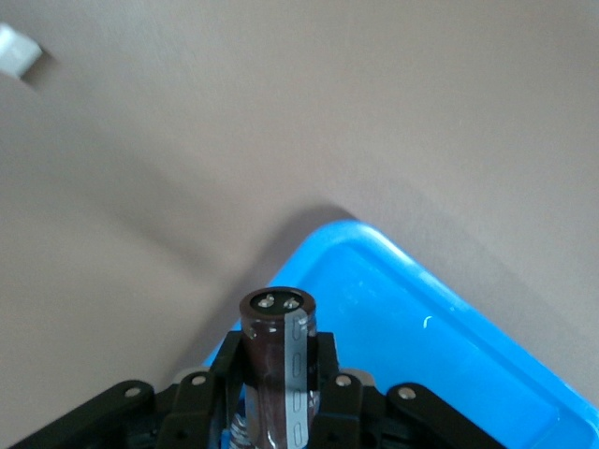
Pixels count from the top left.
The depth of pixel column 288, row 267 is 9.6 inches.
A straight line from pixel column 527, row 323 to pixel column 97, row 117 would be 14.6 inches long.
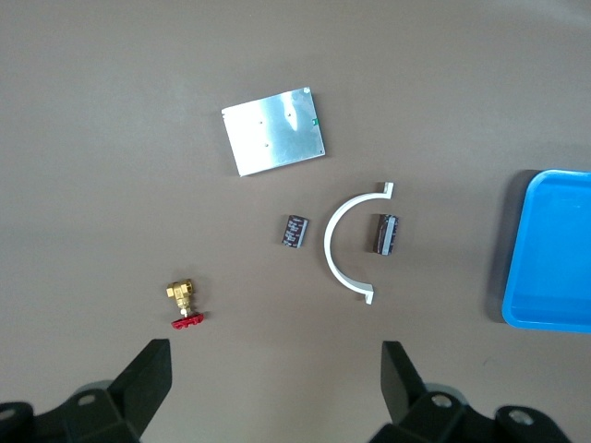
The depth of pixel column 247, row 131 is 20.3 inches.
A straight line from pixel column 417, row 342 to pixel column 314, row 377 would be 7.6 inches long.
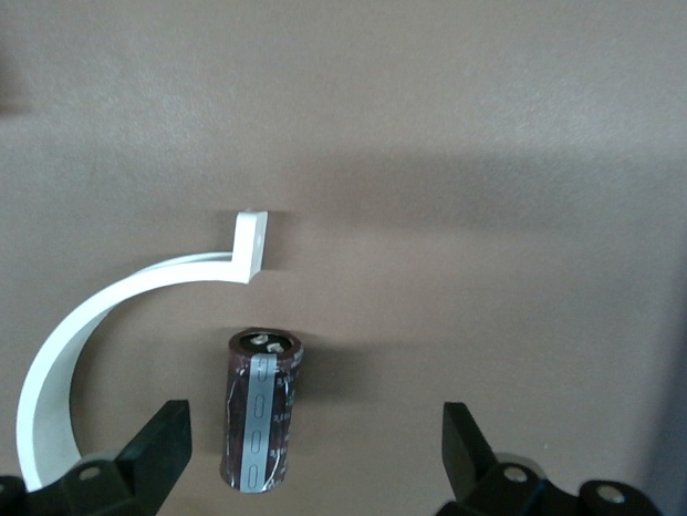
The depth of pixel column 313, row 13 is 6.3 inches.
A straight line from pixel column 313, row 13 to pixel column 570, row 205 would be 5.1 inches long.
